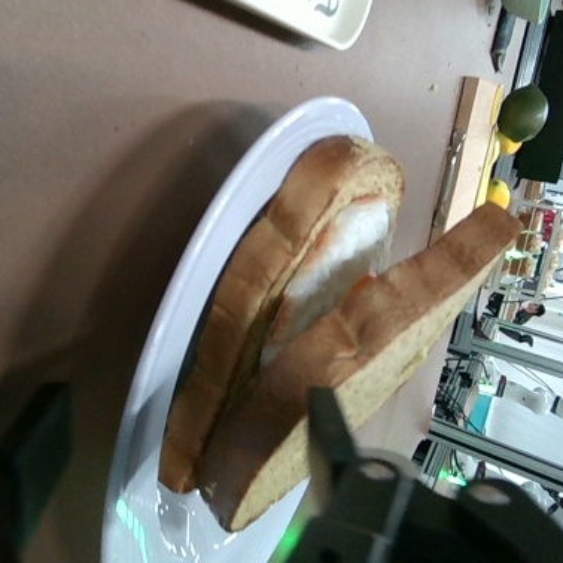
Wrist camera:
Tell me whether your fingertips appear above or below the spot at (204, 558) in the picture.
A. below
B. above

B.

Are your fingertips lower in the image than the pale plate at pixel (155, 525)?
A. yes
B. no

B.

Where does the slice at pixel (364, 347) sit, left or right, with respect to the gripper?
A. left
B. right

B.

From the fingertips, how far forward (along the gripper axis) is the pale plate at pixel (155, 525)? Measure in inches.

0.3 inches

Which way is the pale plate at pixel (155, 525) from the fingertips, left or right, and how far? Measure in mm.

left: 11 millimetres

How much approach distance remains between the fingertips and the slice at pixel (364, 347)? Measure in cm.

1.3 centimetres

